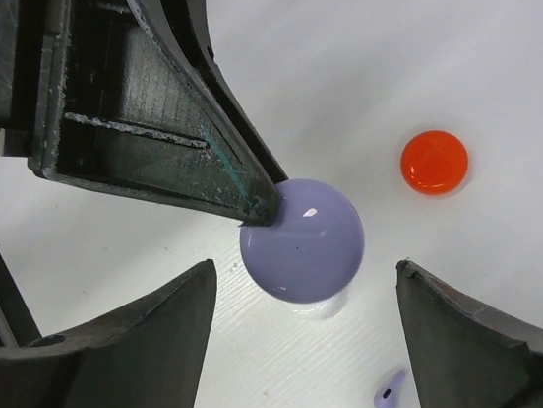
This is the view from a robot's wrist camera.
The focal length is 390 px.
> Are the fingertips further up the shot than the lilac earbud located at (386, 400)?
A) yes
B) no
A) yes
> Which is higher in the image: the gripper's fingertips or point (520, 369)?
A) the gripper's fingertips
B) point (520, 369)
A) the gripper's fingertips
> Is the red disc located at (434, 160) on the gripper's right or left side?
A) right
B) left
A) right
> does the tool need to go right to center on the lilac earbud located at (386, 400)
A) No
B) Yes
B) Yes
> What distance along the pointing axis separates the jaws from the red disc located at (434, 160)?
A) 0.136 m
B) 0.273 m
A) 0.136 m
